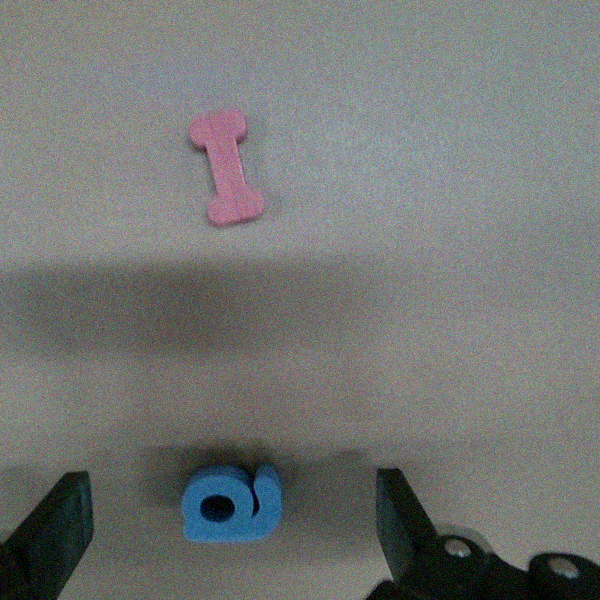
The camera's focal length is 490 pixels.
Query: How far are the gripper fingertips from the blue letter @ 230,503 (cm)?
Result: 0.8
